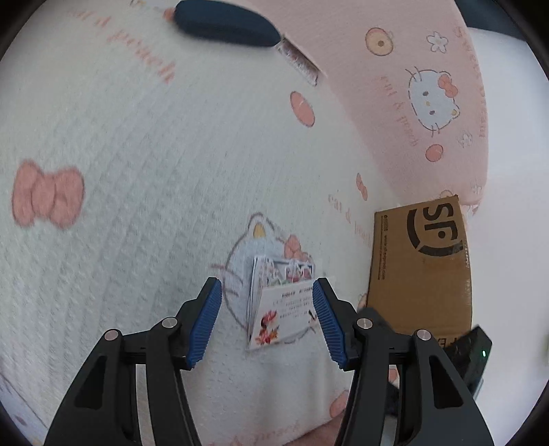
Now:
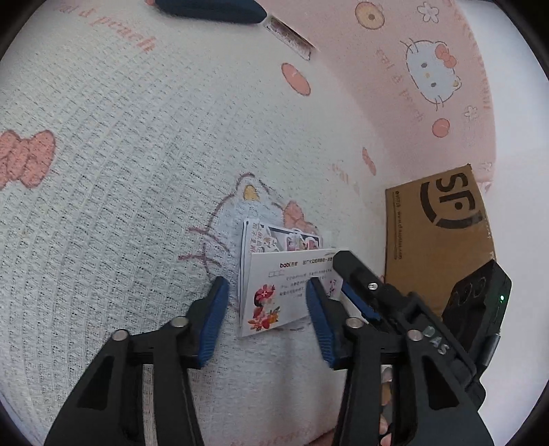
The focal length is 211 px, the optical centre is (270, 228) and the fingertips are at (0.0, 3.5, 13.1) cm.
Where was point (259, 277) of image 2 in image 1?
[266, 305]
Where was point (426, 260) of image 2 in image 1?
[406, 283]
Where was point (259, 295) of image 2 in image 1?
[265, 318]
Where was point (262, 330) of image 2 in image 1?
[264, 344]
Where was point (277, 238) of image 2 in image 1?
[279, 270]
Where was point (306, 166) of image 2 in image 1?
[306, 200]
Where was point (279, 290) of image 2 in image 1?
[279, 313]
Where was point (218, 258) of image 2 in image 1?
[234, 288]
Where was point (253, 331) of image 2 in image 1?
[258, 345]
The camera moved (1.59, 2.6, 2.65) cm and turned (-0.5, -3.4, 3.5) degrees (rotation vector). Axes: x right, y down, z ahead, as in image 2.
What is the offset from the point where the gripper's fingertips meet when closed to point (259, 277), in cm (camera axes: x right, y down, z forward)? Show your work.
In image 1: (266, 305)
Lens distortion: too large to triangulate
Estimated depth: about 12.3 cm
Right of the camera = (x - centre x) * depth / focal length = (259 - 270) * 12.3 / 211 = -0.6 cm
Down from the camera = (y - centre y) * depth / focal length = (277 - 228) * 12.3 / 211 = 2.9 cm
Offset = (right, down, depth) - fingertips = (-0.6, 2.9, 12.3) - (0.0, 3.5, 13.1) = (-0.6, -0.6, -0.8) cm
Between the fingers? yes
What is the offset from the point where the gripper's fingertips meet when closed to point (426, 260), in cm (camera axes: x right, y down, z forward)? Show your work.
In image 1: (406, 283)
Lens distortion: too large to triangulate
Estimated depth: about 25.2 cm
Right of the camera: about 23.4 cm
Down from the camera: about 4.9 cm
Offset = (right, down, depth) - fingertips = (23.4, 4.9, 25.2) - (0.0, 3.5, 13.1) = (23.4, 1.4, 12.1) cm
Between the fingers? no
